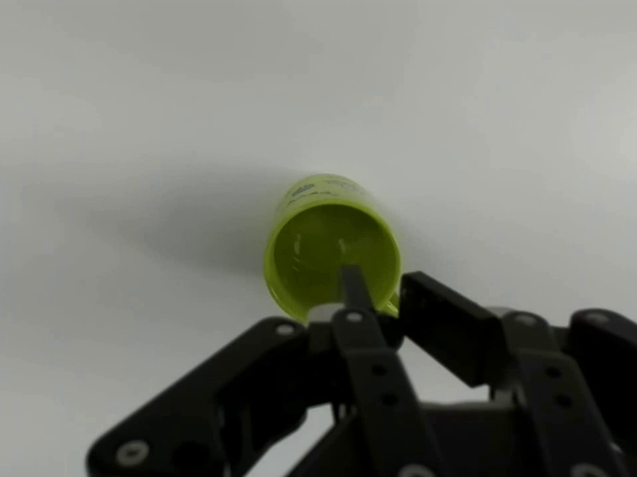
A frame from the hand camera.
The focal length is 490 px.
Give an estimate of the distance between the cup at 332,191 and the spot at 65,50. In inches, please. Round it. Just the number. 9
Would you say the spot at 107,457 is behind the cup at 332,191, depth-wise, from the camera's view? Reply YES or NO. NO
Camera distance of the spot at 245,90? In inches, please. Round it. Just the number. 14
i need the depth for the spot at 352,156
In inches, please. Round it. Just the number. 15
